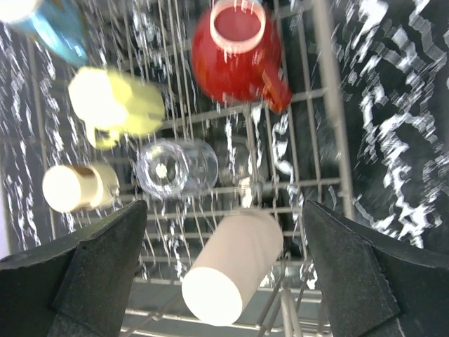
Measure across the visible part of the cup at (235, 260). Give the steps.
Actual size ≈ 13.9 cm
Endpoints: (198, 317), (266, 213)
Size in the image = √((266 − 198)² + (317 − 213)²) = 124 px
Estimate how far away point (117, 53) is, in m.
0.499
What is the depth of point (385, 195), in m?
0.338
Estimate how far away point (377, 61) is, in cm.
33.2
